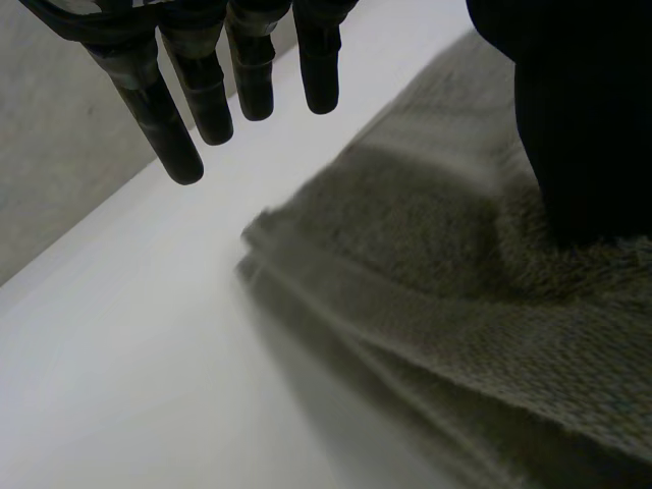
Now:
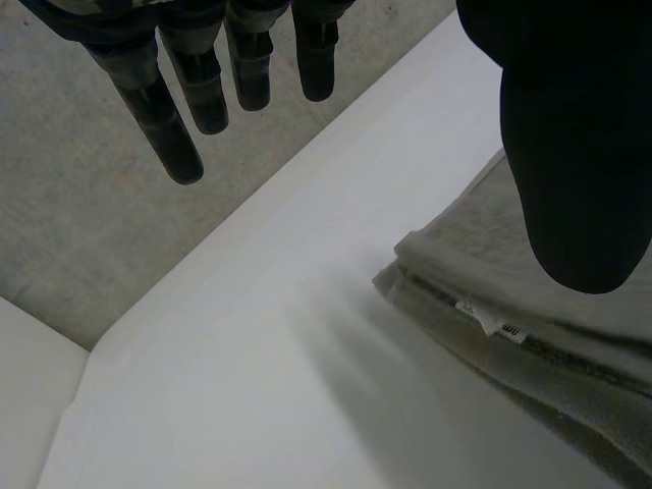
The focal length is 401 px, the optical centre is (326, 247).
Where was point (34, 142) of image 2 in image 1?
out of view
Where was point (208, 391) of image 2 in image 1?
[26, 417]
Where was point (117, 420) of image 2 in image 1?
out of view
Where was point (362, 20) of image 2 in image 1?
out of view
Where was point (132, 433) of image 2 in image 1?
out of view
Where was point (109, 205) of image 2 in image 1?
out of view
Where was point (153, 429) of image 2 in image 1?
out of view
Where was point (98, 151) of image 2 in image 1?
out of view
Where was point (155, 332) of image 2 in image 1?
out of view
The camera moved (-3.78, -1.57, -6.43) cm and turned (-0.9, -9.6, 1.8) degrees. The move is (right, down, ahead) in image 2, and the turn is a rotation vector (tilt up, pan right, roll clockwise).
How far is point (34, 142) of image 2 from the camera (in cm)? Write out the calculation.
Match in image 1: out of view, so can't triangulate
Depth ≈ 56.8 cm
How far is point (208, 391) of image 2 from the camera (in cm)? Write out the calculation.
Match in image 1: (26, 417)
Lens distortion: small
Without the rotation = (26, 417) rotated by (0.9, 9.6, -1.8) degrees = (126, 401)
Disparity in x = 126 − 208 = -82 px
Pixels from centre = 126 − 326 = -200 px
Depth = (focal length × move right − pixels from centre × move ahead) ÷ disparity = (401 × (-3.78) − (-200) × (-6.43)) ÷ (-82) = (-1515.78 − 1286) ÷ (-82) = -2801.78 ÷ (-82) = 34.2 cm
